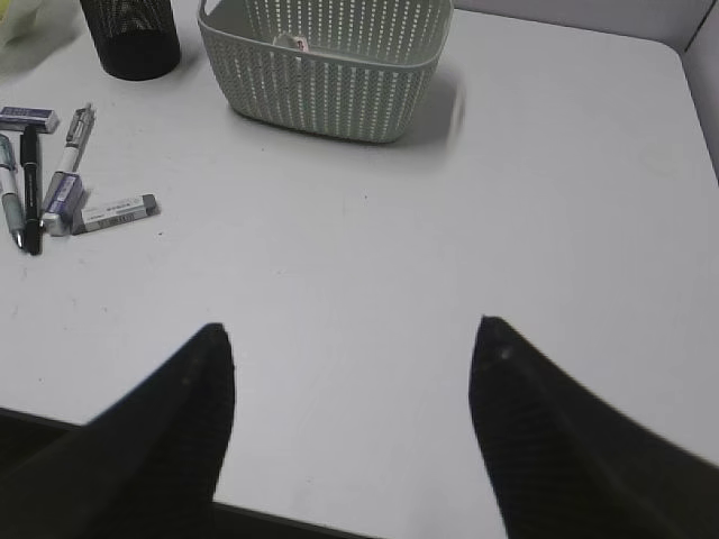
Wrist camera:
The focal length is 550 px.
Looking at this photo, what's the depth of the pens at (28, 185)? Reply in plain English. It's roughly 440 mm from the lens.
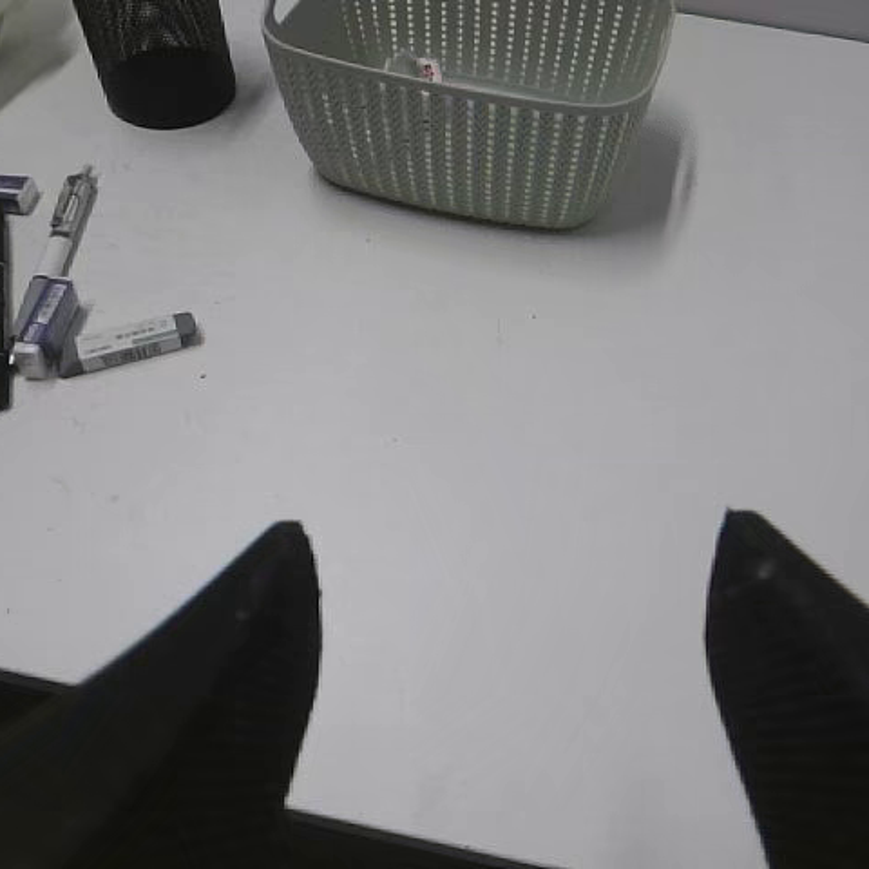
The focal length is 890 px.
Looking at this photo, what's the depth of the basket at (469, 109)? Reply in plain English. It's roughly 437 mm from the lens.
